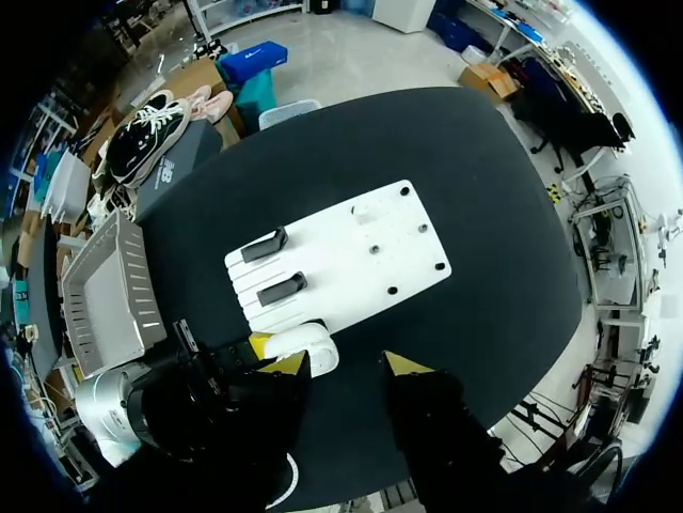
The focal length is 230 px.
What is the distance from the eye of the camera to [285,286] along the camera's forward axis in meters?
0.271

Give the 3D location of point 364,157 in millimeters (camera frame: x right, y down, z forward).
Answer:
(29, -175, 324)

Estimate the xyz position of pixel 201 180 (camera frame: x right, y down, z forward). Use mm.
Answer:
(-248, -151, 306)

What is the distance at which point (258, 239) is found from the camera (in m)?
0.300

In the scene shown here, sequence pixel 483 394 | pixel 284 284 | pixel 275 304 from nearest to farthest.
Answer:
pixel 284 284
pixel 275 304
pixel 483 394

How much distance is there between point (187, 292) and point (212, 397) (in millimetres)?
208

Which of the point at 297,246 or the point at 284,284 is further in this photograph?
the point at 297,246

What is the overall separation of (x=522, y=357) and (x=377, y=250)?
1.221 ft

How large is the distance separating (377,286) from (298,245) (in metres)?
0.121

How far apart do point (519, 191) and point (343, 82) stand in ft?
4.715

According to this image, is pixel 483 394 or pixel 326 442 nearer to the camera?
pixel 326 442

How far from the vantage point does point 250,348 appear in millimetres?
156

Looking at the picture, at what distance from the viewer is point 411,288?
1.006 feet

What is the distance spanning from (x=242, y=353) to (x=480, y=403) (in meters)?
0.413

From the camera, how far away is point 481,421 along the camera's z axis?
1.013ft

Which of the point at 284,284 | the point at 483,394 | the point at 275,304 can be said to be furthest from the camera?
the point at 483,394

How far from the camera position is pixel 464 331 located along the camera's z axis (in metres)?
0.316

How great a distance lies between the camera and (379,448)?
0.292 meters

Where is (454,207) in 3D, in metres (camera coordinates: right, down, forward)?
(0.176, -0.099, 0.328)

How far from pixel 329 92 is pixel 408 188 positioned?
1.349 meters

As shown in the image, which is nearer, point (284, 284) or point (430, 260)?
point (284, 284)

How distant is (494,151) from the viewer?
349 millimetres

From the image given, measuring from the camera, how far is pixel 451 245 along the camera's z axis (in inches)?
12.71
